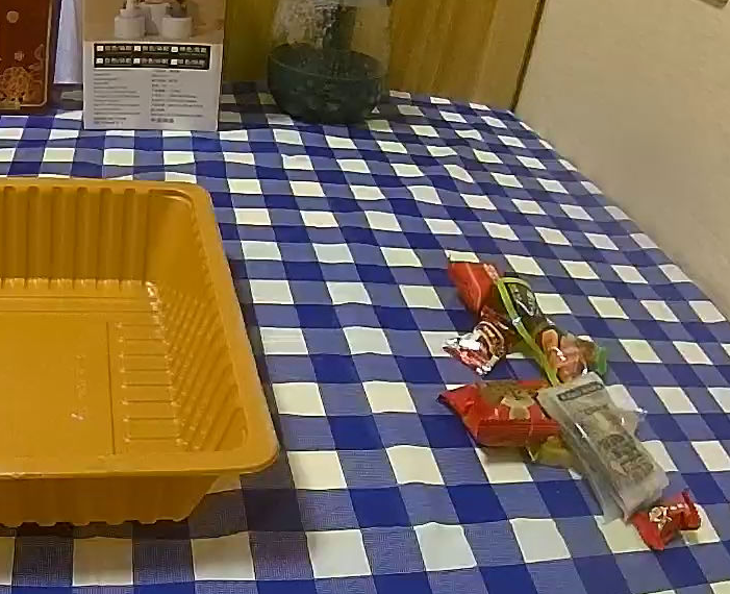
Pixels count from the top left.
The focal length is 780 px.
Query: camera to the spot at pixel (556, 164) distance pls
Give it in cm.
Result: 85.5 cm
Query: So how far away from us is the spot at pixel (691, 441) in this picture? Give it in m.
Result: 0.484 m
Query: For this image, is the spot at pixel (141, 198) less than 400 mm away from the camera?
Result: No
